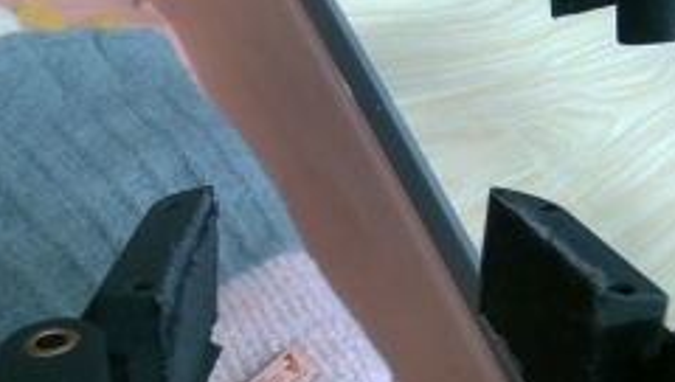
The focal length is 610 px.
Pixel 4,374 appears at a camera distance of 5.9 centimetres.
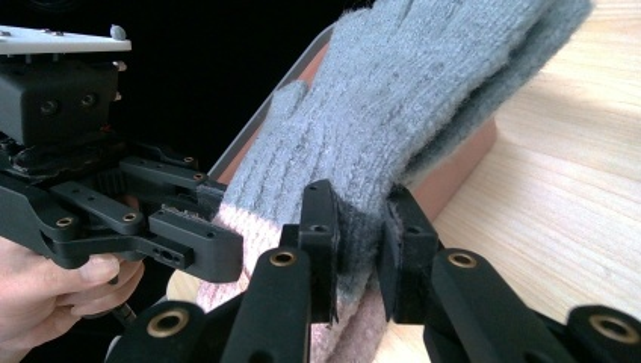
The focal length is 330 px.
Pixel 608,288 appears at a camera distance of 19.6 centimetres.
